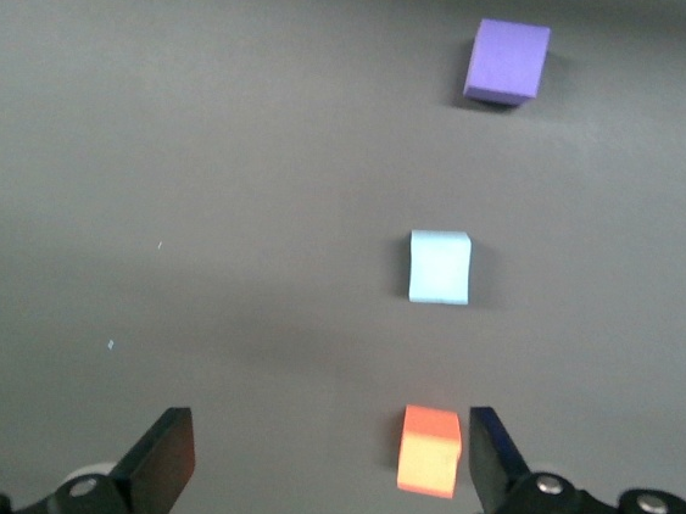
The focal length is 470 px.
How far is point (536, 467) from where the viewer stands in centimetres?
54.5

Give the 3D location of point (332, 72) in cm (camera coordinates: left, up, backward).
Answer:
(1.2, 20.0, -51.0)

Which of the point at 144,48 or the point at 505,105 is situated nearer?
the point at 505,105

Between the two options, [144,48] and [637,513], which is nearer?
[637,513]

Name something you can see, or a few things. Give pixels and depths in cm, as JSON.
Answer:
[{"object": "orange block", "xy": [430, 452], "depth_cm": 50.4}, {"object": "purple block", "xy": [507, 59], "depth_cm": 43.1}, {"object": "blue block", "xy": [440, 267], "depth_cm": 49.0}]

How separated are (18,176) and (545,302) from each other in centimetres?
64.9

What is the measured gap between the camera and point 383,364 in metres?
0.556

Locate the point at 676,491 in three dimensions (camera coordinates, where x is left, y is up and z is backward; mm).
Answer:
(-381, -268, -525)

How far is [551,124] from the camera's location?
0.484 meters

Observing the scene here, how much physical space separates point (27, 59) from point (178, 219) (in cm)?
26.1

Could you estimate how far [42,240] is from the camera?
0.600 m

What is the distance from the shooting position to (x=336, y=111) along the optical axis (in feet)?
1.692

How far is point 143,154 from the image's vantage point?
55.9 cm

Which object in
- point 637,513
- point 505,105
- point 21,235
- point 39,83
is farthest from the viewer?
point 21,235

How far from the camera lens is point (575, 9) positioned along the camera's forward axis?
1.517 ft

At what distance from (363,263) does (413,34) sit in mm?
251

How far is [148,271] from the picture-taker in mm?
584

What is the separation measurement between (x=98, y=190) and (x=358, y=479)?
18.86 inches
